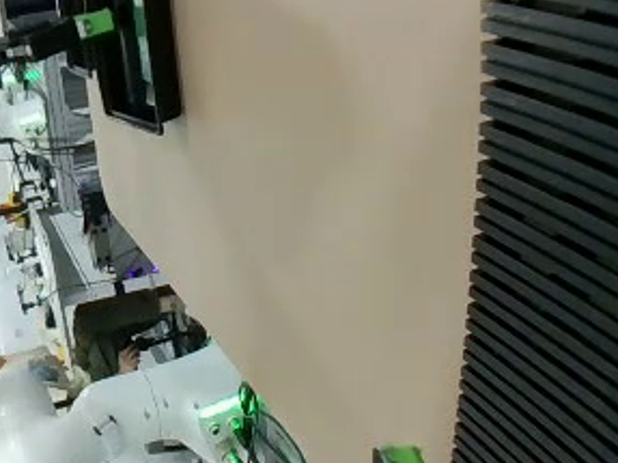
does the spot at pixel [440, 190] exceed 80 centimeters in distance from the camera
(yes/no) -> no
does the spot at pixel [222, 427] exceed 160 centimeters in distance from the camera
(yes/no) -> no
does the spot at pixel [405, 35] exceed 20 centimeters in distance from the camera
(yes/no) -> yes
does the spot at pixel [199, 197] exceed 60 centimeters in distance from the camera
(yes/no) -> yes
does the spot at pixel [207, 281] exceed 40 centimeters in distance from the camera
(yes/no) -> yes
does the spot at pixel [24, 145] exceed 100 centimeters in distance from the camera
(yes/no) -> yes
